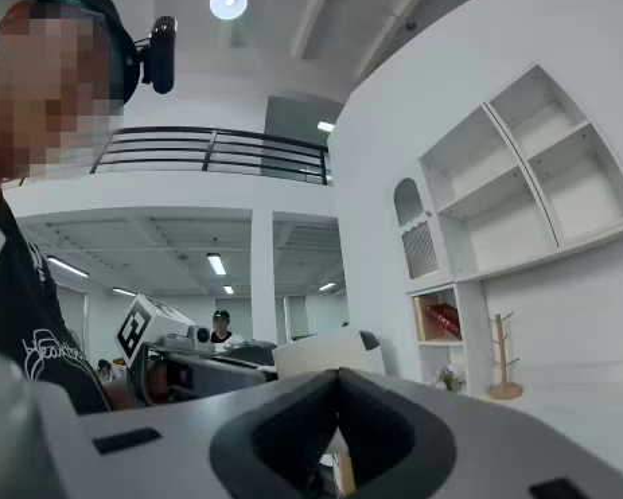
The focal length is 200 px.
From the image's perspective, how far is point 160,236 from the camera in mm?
2815

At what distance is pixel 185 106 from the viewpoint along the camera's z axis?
2664 millimetres

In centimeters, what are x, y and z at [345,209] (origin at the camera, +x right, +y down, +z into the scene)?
(36.2, -44.7, 219.9)

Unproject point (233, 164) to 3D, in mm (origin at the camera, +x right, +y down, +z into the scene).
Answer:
(-1033, -1117, 2577)

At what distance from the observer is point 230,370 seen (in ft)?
0.510

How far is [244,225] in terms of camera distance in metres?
2.784

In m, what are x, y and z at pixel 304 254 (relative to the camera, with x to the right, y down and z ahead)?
(-0.125, 0.096, 3.733)

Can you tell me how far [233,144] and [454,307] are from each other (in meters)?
3.026

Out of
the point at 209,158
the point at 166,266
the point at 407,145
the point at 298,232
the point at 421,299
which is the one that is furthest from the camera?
the point at 166,266

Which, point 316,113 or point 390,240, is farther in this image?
point 316,113

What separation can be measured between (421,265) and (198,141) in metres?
2.967

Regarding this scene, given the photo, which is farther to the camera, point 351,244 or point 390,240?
point 351,244

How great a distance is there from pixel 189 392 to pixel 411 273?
98.1cm

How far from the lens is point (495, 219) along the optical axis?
2.326 ft

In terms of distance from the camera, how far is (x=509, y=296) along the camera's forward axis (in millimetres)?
623

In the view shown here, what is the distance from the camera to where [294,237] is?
10.253ft

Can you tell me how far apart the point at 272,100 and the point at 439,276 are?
3746 millimetres

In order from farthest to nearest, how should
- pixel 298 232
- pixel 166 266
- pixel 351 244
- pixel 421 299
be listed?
pixel 166 266 > pixel 298 232 > pixel 351 244 > pixel 421 299

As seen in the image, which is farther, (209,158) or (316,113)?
(316,113)

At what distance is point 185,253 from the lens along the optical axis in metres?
3.312

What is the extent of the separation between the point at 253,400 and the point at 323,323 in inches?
212.54

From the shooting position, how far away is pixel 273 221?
2.459 meters

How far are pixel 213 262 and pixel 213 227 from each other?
745mm
